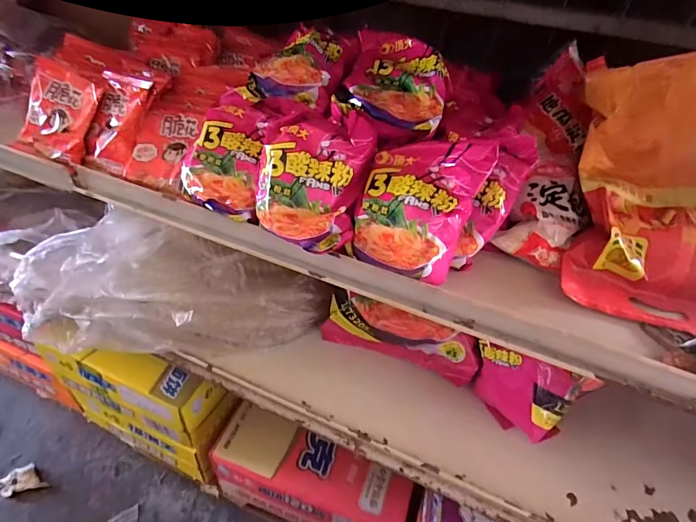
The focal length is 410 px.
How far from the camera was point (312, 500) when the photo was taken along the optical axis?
698mm

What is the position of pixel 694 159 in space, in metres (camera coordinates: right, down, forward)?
(0.357, -0.105, 0.430)

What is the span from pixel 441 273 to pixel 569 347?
0.13m

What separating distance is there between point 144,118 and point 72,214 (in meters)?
0.32

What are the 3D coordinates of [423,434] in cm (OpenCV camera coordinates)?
(9.2, 21.5, 50.6)

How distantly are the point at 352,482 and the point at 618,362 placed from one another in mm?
496

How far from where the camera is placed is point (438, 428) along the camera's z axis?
0.51m

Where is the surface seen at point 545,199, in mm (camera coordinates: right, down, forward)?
(211, -66, 443)

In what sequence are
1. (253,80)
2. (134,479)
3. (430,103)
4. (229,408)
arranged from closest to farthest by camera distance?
1. (430,103)
2. (253,80)
3. (229,408)
4. (134,479)

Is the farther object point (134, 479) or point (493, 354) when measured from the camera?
point (134, 479)

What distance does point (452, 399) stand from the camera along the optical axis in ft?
1.76

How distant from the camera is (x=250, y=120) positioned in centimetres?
46.2

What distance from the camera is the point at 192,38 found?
2.058ft

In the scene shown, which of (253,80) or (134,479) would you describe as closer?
(253,80)

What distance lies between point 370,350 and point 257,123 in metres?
0.34

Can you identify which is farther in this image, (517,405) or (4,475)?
(4,475)

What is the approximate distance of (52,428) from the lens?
3.235ft

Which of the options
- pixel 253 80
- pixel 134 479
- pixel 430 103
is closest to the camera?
pixel 430 103

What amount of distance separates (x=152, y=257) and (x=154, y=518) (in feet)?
2.21

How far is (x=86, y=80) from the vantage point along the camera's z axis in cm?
51.4

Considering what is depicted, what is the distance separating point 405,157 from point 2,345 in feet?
3.03

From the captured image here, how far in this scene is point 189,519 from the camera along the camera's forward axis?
2.894ft

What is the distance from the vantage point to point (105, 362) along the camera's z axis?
662 mm
